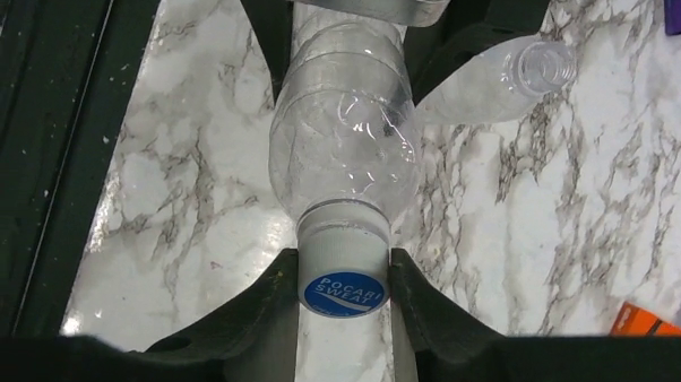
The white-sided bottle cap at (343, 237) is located 1.7 centimetres from the end effector's fingertips.
